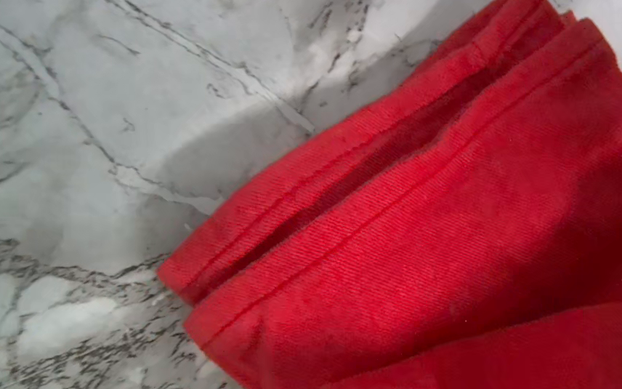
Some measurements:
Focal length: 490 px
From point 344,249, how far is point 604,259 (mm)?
111
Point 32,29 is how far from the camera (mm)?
225
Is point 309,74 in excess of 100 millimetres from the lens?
Yes.
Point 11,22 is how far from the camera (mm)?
225
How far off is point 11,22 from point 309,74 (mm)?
106
